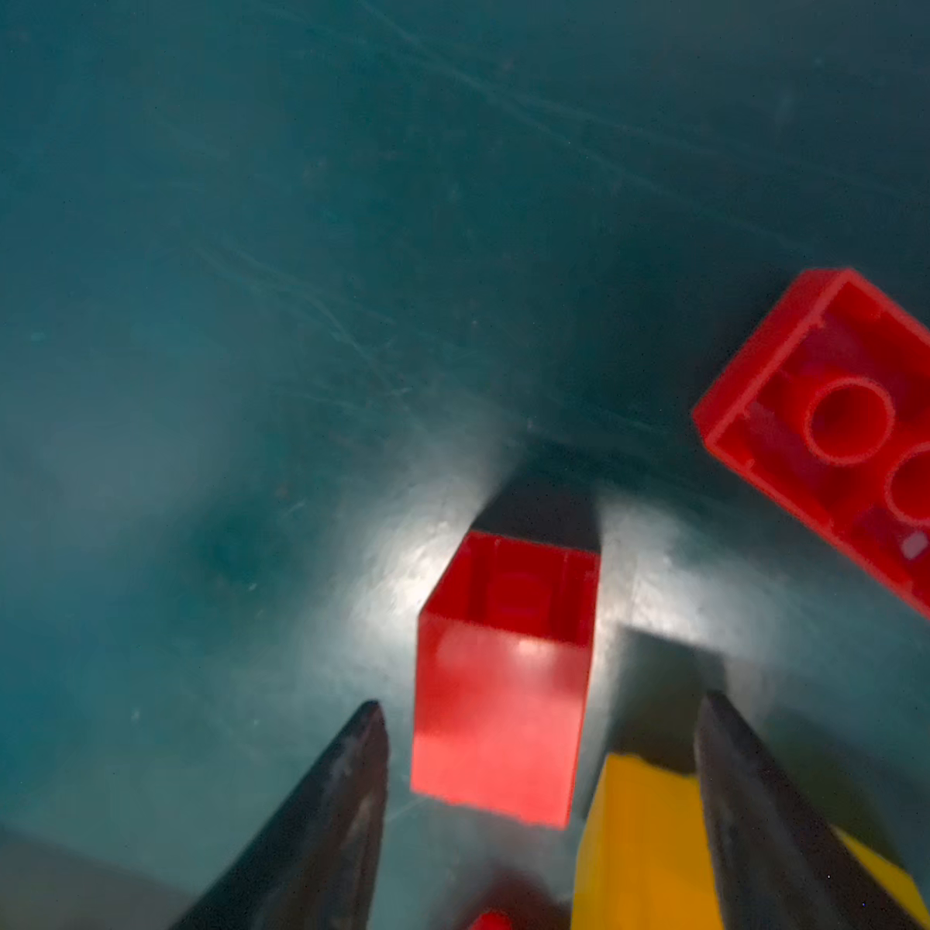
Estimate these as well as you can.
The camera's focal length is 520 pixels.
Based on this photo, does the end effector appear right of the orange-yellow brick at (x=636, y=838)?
no
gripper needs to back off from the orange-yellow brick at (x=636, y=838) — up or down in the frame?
up
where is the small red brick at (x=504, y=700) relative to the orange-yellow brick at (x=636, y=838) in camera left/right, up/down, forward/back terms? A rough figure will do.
left by 26 mm, up by 33 mm and back by 14 mm
